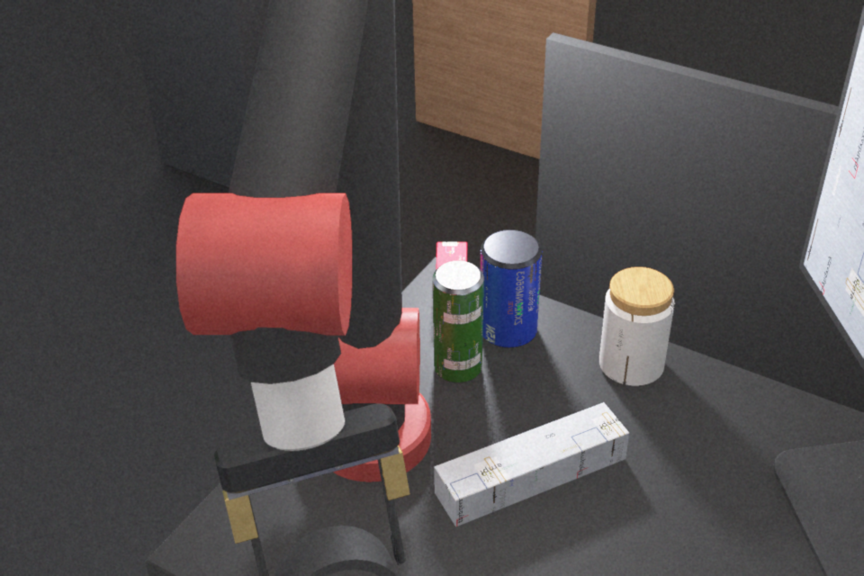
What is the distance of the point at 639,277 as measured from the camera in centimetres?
119.3

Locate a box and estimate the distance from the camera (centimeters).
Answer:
(529, 463), 110.0 centimeters

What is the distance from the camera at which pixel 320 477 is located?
114.3 cm

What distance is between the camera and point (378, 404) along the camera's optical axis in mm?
817

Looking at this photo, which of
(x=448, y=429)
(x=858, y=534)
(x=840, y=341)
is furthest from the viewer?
(x=840, y=341)

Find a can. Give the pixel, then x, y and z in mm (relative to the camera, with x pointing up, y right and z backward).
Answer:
(457,321), at (-35, 27, -1179)

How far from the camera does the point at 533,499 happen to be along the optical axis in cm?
111.7

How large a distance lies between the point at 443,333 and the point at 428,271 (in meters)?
0.205

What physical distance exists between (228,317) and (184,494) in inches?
55.06

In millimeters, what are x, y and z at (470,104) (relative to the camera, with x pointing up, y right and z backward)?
(458, 96, -2852)

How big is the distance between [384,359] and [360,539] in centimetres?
24.9

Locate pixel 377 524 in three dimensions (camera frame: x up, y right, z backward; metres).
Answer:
(-0.227, -0.052, -1.097)

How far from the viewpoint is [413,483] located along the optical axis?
1.135 m

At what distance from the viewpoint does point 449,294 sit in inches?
45.58

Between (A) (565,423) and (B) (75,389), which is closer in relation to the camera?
(A) (565,423)

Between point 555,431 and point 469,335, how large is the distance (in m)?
0.140

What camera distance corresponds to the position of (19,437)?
2.147 metres

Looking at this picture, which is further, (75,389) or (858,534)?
(75,389)

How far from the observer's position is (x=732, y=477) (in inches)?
44.69
